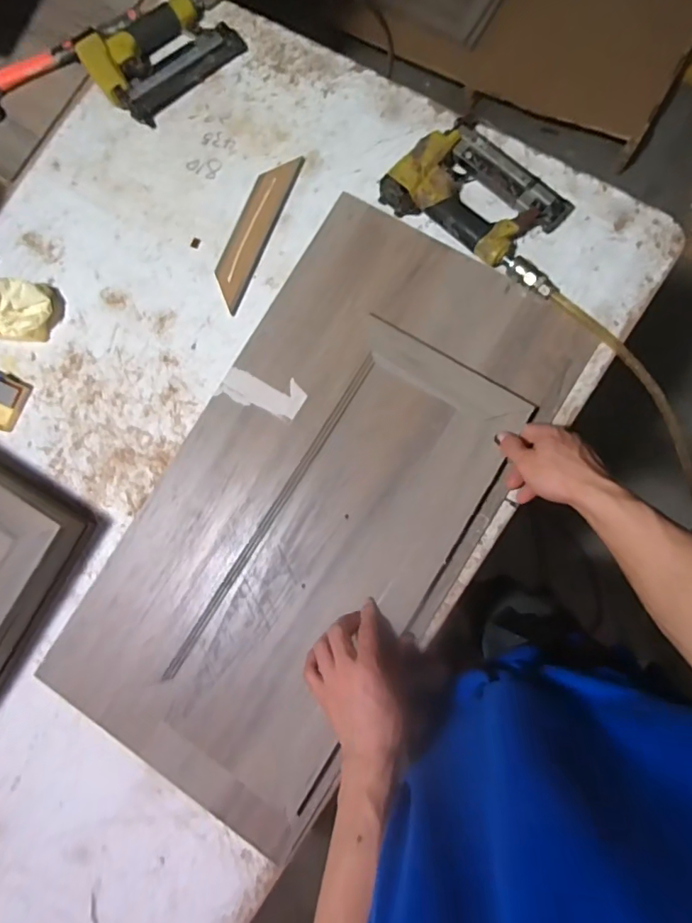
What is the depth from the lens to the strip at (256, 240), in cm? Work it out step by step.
Edge pixels: (299, 156), (229, 313)
Real size across the view ≈ 22.5 cm
Apparent size = √((299 − 229)² + (313 − 156)²) = 172 px
Focal length ≈ 500 px
Distance from the camera = focal length × real size ÷ apparent size = 500 × 22.5 ÷ 172 = 65.4 cm
